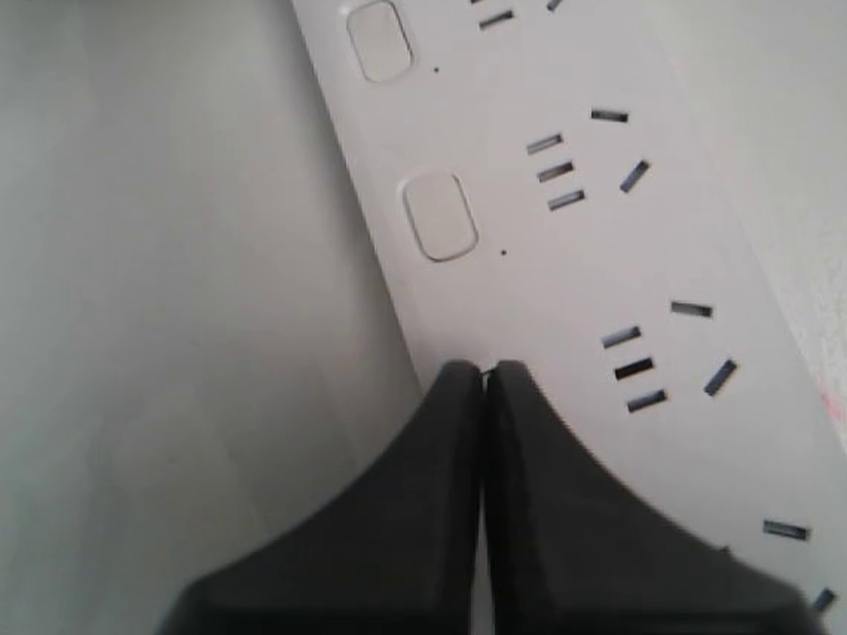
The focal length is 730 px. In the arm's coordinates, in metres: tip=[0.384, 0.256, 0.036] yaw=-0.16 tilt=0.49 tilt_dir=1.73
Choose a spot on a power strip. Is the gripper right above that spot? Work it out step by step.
Power strip: at (456, 122)
Where the gripper would land: (511, 414)
Offset right in the picture ≈ -0.013 m
Offset up in the picture ≈ 0.066 m
Picture right, in the arm's axes = (cos(yaw), sin(yaw)) = (cos(-0.16), sin(-0.16)) = (0.987, -0.159)
Picture up, in the arm's axes = (-sin(yaw), cos(yaw)) = (0.159, 0.987)
Move = offset right * picture right + offset up * picture up = -0.013 * (0.987, -0.159) + 0.066 * (0.159, 0.987) = (-0.002, 0.067) m
Goal = tip + move = (0.384, 0.256) + (-0.002, 0.067) = (0.382, 0.323) m
Distance to move = sqrt((-0.002)^2 + 0.067^2) = 0.067 m
Lined up (within 0.02 m)? 0.067 >= 0.02, so no
